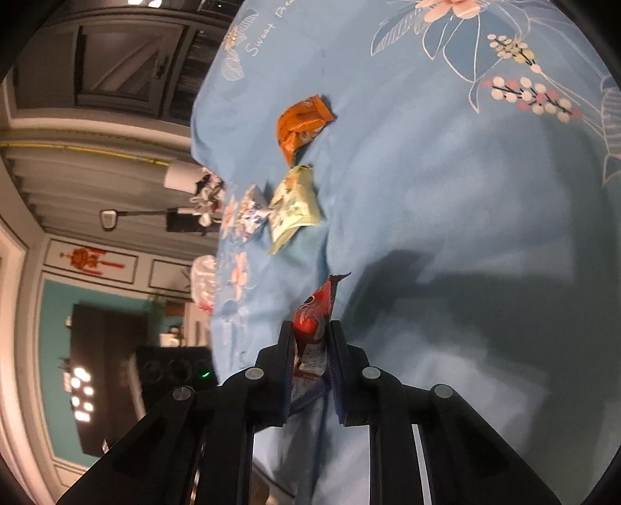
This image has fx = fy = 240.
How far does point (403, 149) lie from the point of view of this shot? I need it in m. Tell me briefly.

In camera coordinates, point (403, 149) has a depth of 0.142 meters.

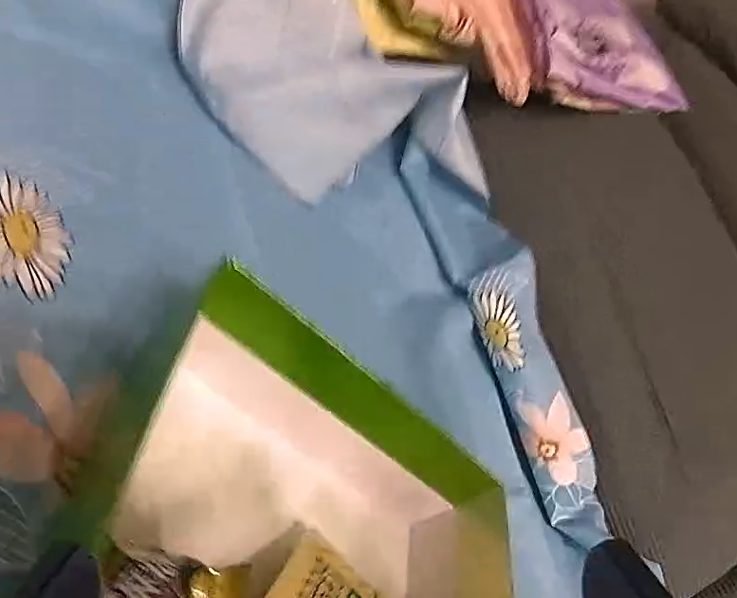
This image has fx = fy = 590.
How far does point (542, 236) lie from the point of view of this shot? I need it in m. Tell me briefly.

In camera coordinates, point (542, 236) has a depth of 0.571 meters.

